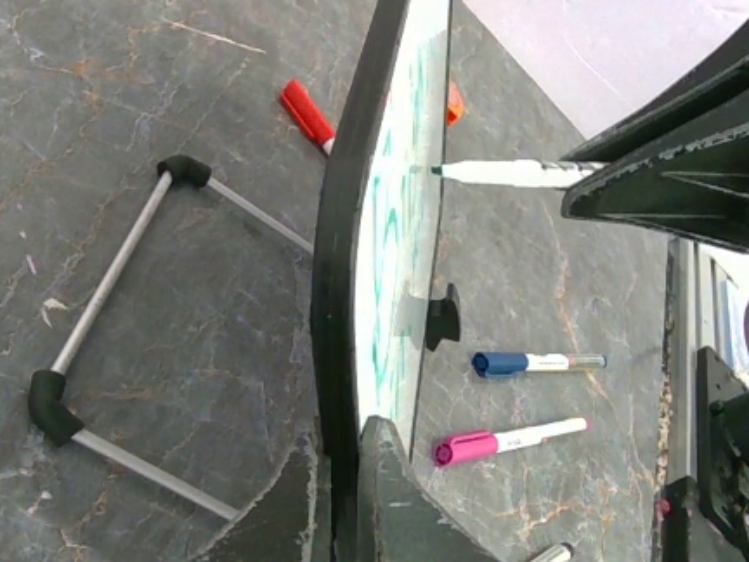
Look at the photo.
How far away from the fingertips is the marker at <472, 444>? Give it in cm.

Looks like 23.3 cm.

